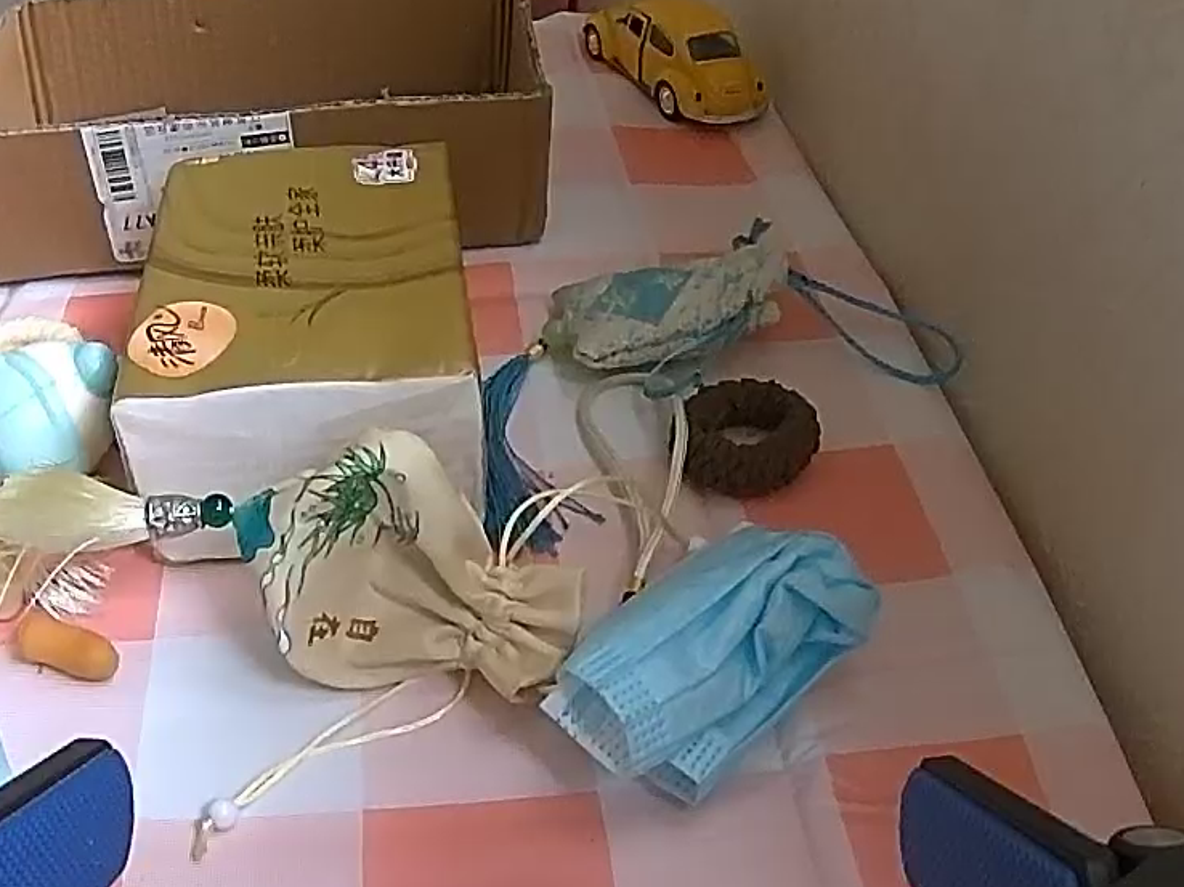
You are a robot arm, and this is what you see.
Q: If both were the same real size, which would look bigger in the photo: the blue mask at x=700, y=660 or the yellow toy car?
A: the blue mask
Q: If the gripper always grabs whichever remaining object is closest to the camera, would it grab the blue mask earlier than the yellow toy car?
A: yes
